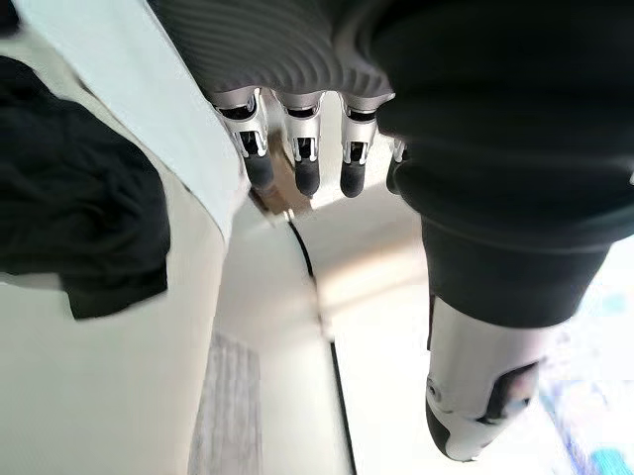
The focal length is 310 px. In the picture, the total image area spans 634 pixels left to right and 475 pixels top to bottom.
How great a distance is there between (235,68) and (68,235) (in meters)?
0.31

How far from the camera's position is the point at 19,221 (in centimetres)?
25.7

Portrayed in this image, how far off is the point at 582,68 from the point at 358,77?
4.6cm

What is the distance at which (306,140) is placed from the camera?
14.6 cm

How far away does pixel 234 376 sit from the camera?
1.25 m

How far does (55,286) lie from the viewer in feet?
1.01

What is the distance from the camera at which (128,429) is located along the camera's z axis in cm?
33.9

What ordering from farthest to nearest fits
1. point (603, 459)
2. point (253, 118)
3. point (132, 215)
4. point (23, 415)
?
point (603, 459)
point (132, 215)
point (23, 415)
point (253, 118)

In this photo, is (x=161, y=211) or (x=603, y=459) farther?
(x=603, y=459)

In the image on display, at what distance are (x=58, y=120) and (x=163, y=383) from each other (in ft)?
1.06

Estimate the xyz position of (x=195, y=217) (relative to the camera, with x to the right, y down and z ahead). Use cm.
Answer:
(-23.8, -7.5, 56.4)

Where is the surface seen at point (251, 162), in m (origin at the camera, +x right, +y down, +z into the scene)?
(-0.039, -0.049, 0.159)

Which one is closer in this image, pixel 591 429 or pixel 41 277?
pixel 41 277

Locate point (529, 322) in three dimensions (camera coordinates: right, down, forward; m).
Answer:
(0.043, 0.013, 0.066)

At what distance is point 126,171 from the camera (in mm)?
376

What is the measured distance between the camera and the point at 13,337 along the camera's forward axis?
267mm

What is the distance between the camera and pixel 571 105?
4.3cm

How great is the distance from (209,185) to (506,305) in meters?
0.68

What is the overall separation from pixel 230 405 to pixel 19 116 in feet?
3.67

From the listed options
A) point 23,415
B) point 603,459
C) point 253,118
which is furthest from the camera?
point 603,459

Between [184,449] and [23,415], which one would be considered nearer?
[23,415]

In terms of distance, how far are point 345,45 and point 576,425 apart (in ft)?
7.33

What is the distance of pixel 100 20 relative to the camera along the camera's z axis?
50.4 centimetres
